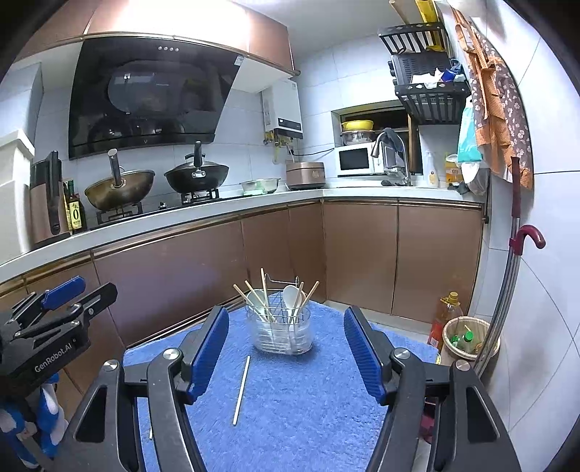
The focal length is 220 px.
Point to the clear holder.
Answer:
[281,332]

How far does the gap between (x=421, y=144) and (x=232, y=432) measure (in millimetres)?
1739

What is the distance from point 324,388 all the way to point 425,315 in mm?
945

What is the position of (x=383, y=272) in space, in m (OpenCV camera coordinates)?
(0.529, 0.110, 1.139)

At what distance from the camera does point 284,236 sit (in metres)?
1.058

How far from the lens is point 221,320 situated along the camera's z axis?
0.350 feet

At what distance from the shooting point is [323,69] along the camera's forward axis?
146.1 cm

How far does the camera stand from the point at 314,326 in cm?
58.0

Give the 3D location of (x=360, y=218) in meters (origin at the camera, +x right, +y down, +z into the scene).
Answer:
(0.400, -0.187, 1.148)

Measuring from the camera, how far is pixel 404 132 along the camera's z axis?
136.9 centimetres

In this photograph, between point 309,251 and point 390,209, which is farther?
point 309,251

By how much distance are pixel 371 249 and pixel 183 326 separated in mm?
981

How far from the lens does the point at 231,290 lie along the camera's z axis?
856 mm

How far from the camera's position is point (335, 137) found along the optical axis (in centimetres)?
164.6

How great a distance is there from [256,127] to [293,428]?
69.75 inches

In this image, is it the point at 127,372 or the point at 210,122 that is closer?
the point at 127,372

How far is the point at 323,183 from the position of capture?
5.323 ft

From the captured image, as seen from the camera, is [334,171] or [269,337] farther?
[334,171]
